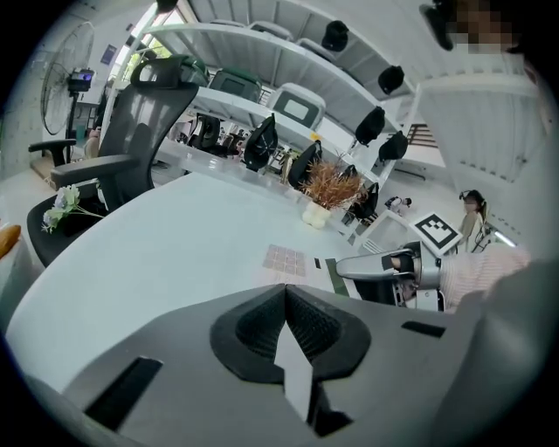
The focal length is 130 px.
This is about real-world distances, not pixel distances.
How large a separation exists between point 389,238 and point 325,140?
89.0 centimetres

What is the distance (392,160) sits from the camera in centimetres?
67.7

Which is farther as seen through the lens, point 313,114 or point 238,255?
point 313,114

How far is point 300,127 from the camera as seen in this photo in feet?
1.901

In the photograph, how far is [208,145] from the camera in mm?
1196

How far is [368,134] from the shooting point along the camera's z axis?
0.590 meters

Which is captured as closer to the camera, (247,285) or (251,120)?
(247,285)

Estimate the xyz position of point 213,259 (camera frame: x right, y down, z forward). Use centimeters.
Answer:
(-9.8, 5.3, 17.1)

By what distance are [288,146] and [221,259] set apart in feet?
3.732

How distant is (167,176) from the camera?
44.21 inches

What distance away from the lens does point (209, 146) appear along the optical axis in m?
1.204

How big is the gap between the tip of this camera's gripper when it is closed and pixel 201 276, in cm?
11.3

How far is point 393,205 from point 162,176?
5593 millimetres

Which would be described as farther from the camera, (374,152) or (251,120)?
(374,152)

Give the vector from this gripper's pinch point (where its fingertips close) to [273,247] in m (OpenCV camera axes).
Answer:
(-0.026, -0.003, 0.156)

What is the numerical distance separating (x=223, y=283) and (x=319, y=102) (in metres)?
0.906

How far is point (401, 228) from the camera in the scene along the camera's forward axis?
801 millimetres

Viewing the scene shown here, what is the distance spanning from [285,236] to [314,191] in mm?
206

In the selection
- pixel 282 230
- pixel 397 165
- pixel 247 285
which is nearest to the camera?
pixel 247 285

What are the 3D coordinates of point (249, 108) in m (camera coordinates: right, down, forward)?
(-0.158, -0.545, 0.505)

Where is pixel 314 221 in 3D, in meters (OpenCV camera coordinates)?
(0.113, -0.005, 0.470)

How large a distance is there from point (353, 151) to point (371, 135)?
2.249ft

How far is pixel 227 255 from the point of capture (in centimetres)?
19.2

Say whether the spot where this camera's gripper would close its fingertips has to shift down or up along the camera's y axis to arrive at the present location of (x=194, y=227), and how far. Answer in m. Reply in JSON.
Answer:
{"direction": "up", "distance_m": 0.045}

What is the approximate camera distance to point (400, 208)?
3.437 meters

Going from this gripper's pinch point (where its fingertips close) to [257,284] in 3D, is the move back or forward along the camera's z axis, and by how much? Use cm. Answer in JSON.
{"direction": "forward", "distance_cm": 6.0}

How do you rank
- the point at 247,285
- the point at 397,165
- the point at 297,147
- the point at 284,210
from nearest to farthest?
the point at 247,285 < the point at 284,210 < the point at 297,147 < the point at 397,165
